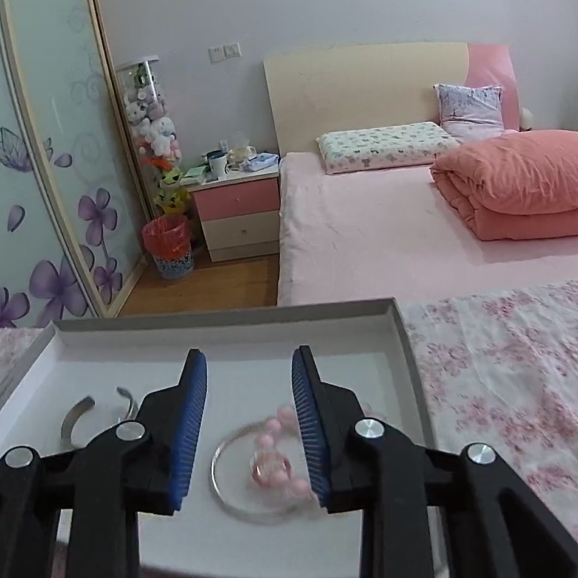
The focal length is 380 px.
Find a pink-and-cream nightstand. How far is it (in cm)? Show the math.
Position in the image: (238, 208)
Opposite edges: (233, 171), (246, 257)
Span in pixels = √((246 - 233)² + (257 - 171)²) = 87 px
Actual span ≈ 46.6 cm
Depth = focal length × actual span / span in pixels = 380 × 46.6 / 87 = 203.5 cm
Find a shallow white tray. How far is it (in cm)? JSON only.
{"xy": [360, 346], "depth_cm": 28.1}
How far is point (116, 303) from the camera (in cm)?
182.7
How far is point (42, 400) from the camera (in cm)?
29.0
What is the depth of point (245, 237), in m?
1.978
